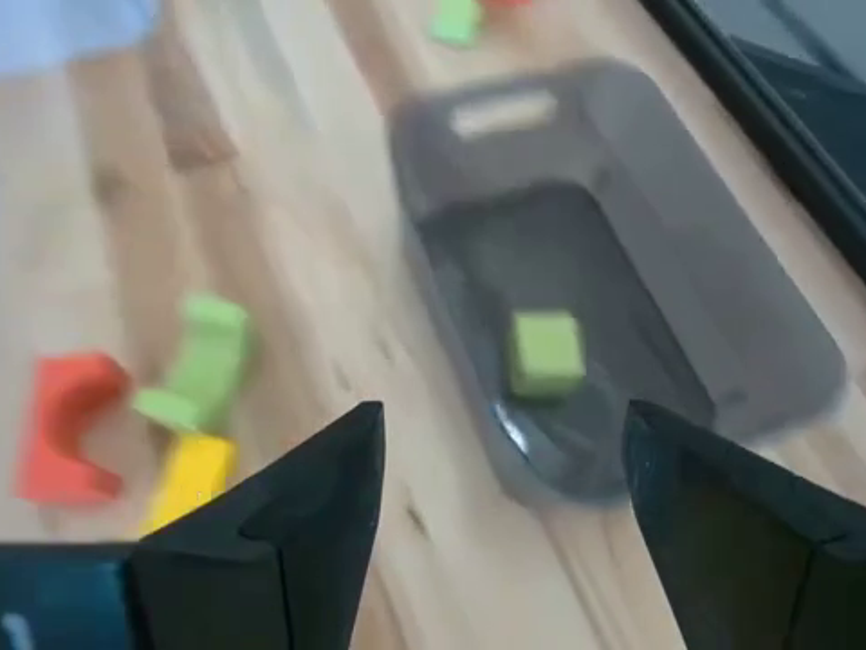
Query: To make the yellow block at (x=202, y=454) bump the green block at (x=547, y=367) by a sideways shove, should the shove go leftward or rightward, as the camera sees it?
Result: rightward
Query: If the image is rotated 180 degrees, which side of the red block at (x=78, y=380) does the green block at (x=547, y=367) end up on: right or left?
Result: left
Query: If the gripper must move toward the yellow block at (x=202, y=454), should it shift right or left in the camera image?
Result: left
